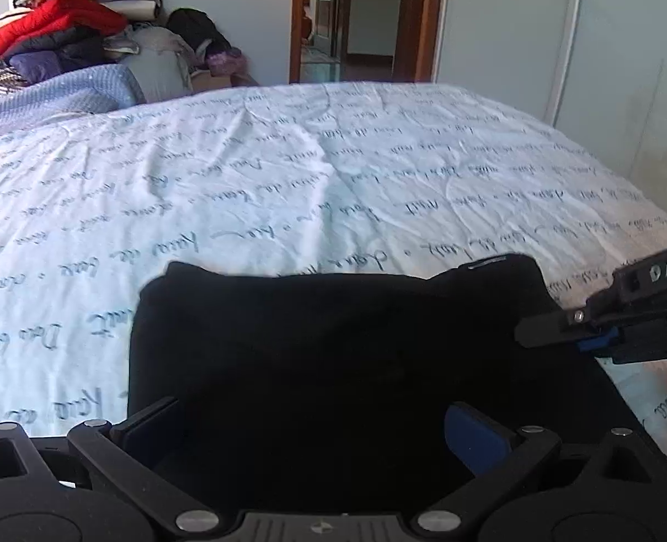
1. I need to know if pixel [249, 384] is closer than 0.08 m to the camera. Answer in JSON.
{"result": false}
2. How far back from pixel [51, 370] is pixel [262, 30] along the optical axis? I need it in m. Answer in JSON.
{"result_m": 1.981}
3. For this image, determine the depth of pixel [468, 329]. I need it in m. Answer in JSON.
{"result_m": 0.213}
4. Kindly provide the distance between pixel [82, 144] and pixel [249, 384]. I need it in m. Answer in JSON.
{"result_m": 0.494}
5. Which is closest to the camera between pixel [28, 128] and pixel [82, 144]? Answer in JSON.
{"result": "pixel [82, 144]"}
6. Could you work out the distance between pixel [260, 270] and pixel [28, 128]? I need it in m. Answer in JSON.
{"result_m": 0.654}
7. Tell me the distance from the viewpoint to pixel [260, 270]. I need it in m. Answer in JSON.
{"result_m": 0.280}
